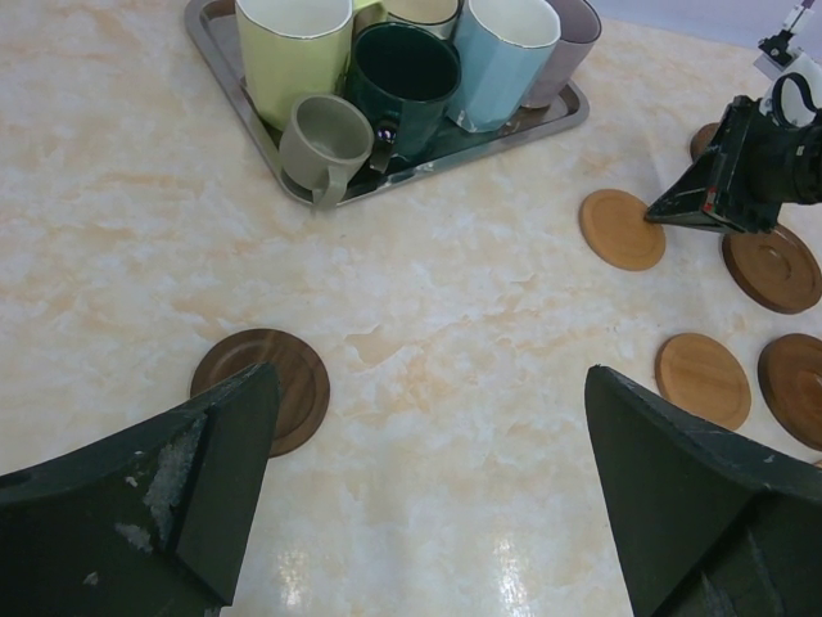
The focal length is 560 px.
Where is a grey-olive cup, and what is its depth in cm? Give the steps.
Pixel: (321, 167)
Edges: (297, 183), (349, 103)
Span in pixels = sqrt((349 - 297)^2 + (183 - 103)^2) = 95 px
Physical span: about 7.6 cm
Distance = focal length * physical span / span in pixels = 560 * 7.6 / 95 = 44.8 cm
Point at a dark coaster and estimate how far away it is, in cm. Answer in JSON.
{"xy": [809, 382], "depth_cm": 50.2}
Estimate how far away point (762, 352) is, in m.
0.509
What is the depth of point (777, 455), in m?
0.087
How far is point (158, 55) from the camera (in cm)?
48.2
